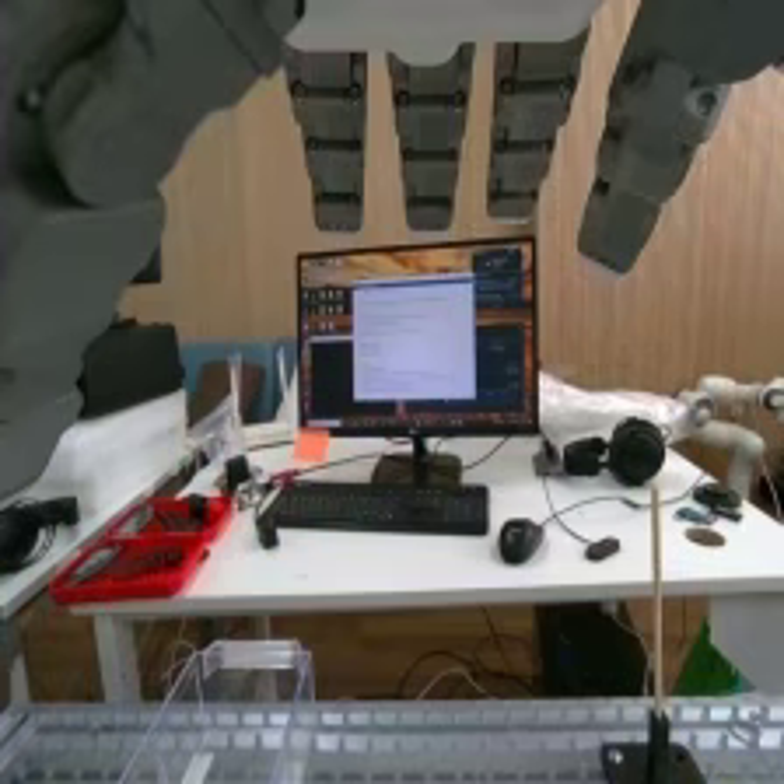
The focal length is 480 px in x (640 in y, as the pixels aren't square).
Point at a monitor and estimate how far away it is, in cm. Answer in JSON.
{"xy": [421, 341], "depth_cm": 105.4}
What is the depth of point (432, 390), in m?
1.052
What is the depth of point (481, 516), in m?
0.879
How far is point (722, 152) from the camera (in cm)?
239.1
